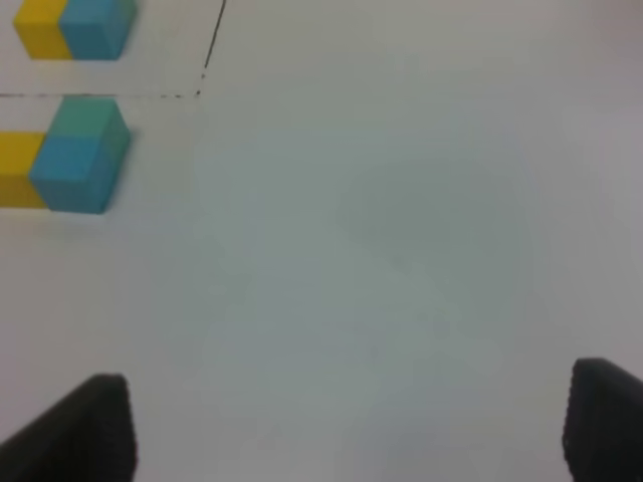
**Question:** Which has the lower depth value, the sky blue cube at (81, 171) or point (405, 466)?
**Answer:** point (405, 466)

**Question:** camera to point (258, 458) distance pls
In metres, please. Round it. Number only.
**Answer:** 0.34

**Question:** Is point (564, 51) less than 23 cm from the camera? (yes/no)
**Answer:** no

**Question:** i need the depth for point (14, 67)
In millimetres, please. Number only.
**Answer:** 533

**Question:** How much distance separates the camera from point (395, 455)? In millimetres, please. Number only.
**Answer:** 336

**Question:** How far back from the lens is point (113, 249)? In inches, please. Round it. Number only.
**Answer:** 17

